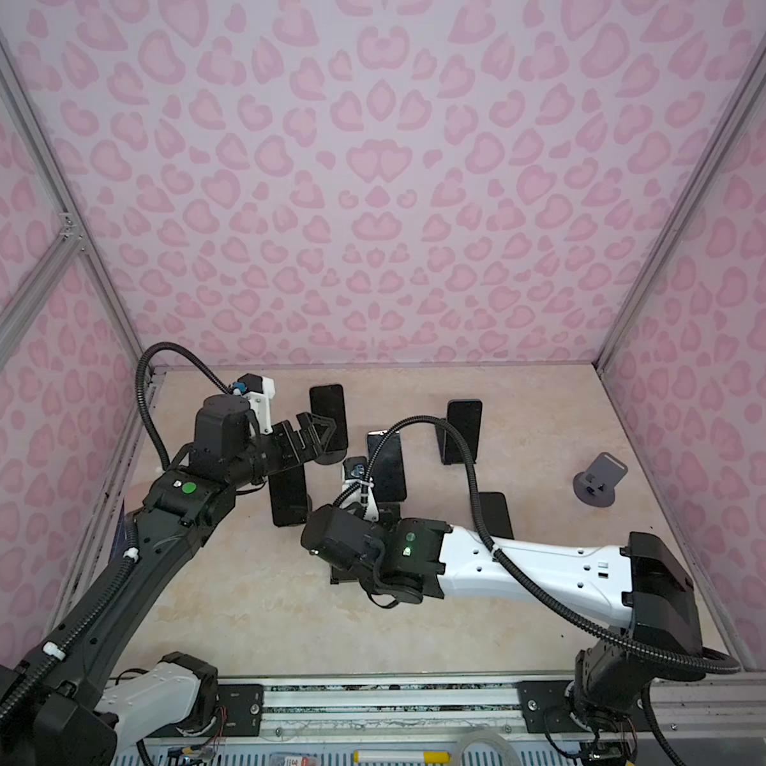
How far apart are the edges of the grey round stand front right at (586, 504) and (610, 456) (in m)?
0.108
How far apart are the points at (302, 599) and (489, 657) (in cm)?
33.5
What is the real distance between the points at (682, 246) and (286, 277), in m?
0.826
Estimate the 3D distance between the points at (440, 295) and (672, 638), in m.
0.845
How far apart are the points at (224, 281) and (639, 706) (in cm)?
109.7
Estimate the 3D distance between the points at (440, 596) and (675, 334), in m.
0.847
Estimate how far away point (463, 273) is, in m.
1.071
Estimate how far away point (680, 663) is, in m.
0.377
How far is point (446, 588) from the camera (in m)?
0.510
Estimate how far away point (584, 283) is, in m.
1.093
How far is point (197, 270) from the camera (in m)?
1.048
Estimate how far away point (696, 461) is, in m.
0.964
